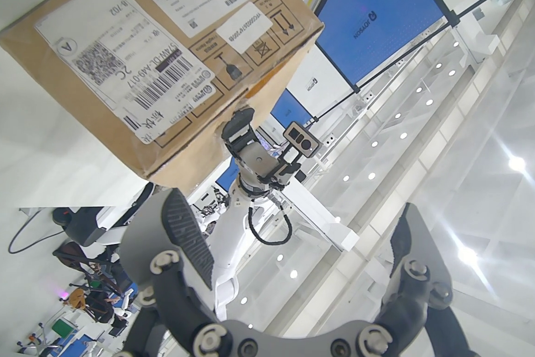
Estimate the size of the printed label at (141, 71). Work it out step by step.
True size: about 12.7 cm
Edges: (72, 0), (185, 115)
Apparent size = sqrt((185 - 72)^2 + (115 - 0)^2) = 161 px
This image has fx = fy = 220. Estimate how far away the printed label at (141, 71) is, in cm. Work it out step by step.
Depth = focal length * true size / apparent size = 220 * 12.7 / 161 = 17.4 cm
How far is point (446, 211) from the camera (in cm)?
482.3
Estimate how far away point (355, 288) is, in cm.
526.7
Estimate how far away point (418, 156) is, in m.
5.321
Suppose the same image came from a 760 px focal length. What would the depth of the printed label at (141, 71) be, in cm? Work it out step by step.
Depth = focal length * true size / apparent size = 760 * 12.7 / 161 = 60.0 cm
